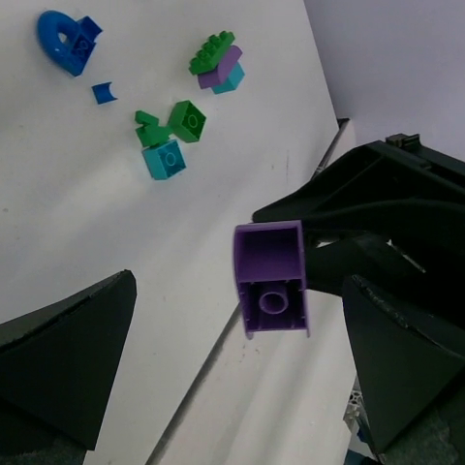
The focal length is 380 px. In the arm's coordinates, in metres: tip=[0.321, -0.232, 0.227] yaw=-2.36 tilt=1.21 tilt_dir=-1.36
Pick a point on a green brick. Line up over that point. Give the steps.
Green brick: at (209, 55)
Where the gripper would land: (2, 261)
Error right in the picture ≈ 0.191 m
Error up in the picture ≈ 0.225 m
Picture right, in the arm's axes = (cos(yaw), sin(yaw)) = (cos(-2.36), sin(-2.36)) = (-0.710, -0.704)
Picture up, in the arm's axes = (-sin(yaw), cos(yaw)) = (0.704, -0.710)
Move = error right · picture right + error up · picture up = 0.191 · (-0.710, -0.704) + 0.225 · (0.704, -0.710) = (0.023, -0.294) m
Goal = tip + move = (0.321, -0.232) + (0.023, -0.294) = (0.344, -0.526) m
Length of the move = √(0.023² + (-0.294)²) = 0.295 m
Already lined up (within 0.02 m)? 0.295 ≥ 0.02, so no
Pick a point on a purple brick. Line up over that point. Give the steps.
Purple brick: at (213, 77)
Where the gripper would land: (2, 261)
Error right in the picture ≈ 0.199 m
Error up in the picture ≈ 0.202 m
Picture right, in the arm's axes = (cos(yaw), sin(yaw)) = (cos(-2.36), sin(-2.36)) = (-0.710, -0.704)
Picture up, in the arm's axes = (-sin(yaw), cos(yaw)) = (0.704, -0.710)
Move = error right · picture right + error up · picture up = 0.199 · (-0.710, -0.704) + 0.202 · (0.704, -0.710) = (0.001, -0.284) m
Goal = tip + move = (0.321, -0.232) + (0.001, -0.284) = (0.322, -0.516) m
Length of the move = √(0.001² + (-0.284)²) = 0.284 m
Already lined up (within 0.02 m)? 0.284 ≥ 0.02, so no
